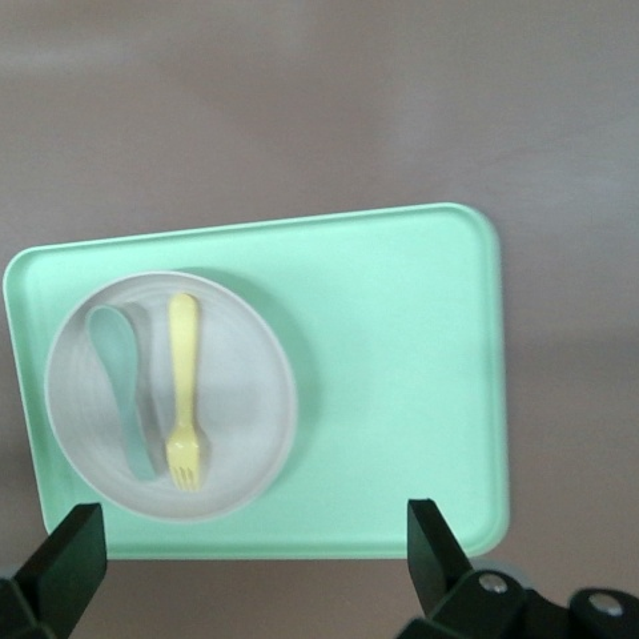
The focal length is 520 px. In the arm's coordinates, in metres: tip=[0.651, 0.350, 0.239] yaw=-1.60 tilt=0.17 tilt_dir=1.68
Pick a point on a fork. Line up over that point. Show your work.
Fork: at (183, 445)
Going straight down, the gripper lands at: (325, 357)
Error right in the image ≈ -0.111 m
Error up in the image ≈ -0.070 m
Image right, in the arm's axes = (cos(yaw), sin(yaw)) = (cos(-1.60), sin(-1.60)) = (-0.029, -1.000)
Image up, in the arm's axes = (-sin(yaw), cos(yaw)) = (1.000, -0.029)
Move = error right × image right + error up × image up = -0.111 × (-0.029, -1.000) + (-0.070) × (1.000, -0.029) = (-0.067, 0.113) m
New position = tip + move = (0.651, 0.350) + (-0.067, 0.113) = (0.584, 0.463) m
Length of the move = √((-0.067)² + 0.113²) = 0.131 m
Lined up already (within 0.02 m)? 0.131 ≥ 0.02, so no
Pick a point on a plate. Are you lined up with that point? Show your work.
Plate: at (244, 378)
Going straight down, the gripper lands at: (325, 357)
Error right in the image ≈ -0.063 m
Error up in the image ≈ -0.017 m
Image right, in the arm's axes = (cos(yaw), sin(yaw)) = (cos(-1.60), sin(-1.60)) = (-0.029, -1.000)
Image up, in the arm's axes = (-sin(yaw), cos(yaw)) = (1.000, -0.029)
Move = error right × image right + error up × image up = -0.063 × (-0.029, -1.000) + (-0.017) × (1.000, -0.029) = (-0.015, 0.063) m
New position = tip + move = (0.651, 0.350) + (-0.015, 0.063) = (0.636, 0.413) m
Length of the move = √((-0.015)² + 0.063²) = 0.065 m
Lined up (within 0.02 m)? 0.065 ≥ 0.02, so no
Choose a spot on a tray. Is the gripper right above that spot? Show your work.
Tray: at (377, 300)
Going straight down, the gripper lands at: (325, 357)
Error right in the image ≈ 0.039 m
Error up in the image ≈ 0.044 m
Image right, in the arm's axes = (cos(yaw), sin(yaw)) = (cos(-1.60), sin(-1.60)) = (-0.029, -1.000)
Image up, in the arm's axes = (-sin(yaw), cos(yaw)) = (1.000, -0.029)
Move = error right × image right + error up × image up = 0.039 × (-0.029, -1.000) + 0.044 × (1.000, -0.029) = (0.043, -0.040) m
New position = tip + move = (0.651, 0.350) + (0.043, -0.040) = (0.694, 0.310) m
Length of the move = √(0.043² + (-0.040)²) = 0.059 m
Lined up (within 0.02 m)? 0.059 ≥ 0.02, so no
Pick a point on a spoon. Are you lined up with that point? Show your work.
Spoon: at (111, 332)
Going straight down, the gripper lands at: (325, 357)
Error right in the image ≈ -0.161 m
Error up in the image ≈ 0.021 m
Image right, in the arm's axes = (cos(yaw), sin(yaw)) = (cos(-1.60), sin(-1.60)) = (-0.029, -1.000)
Image up, in the arm's axes = (-sin(yaw), cos(yaw)) = (1.000, -0.029)
Move = error right × image right + error up × image up = -0.161 × (-0.029, -1.000) + 0.021 × (1.000, -0.029) = (0.026, 0.160) m
New position = tip + move = (0.651, 0.350) + (0.026, 0.160) = (0.677, 0.510) m
Length of the move = √(0.026² + 0.160²) = 0.162 m
Lined up (within 0.02 m)? 0.162 ≥ 0.02, so no
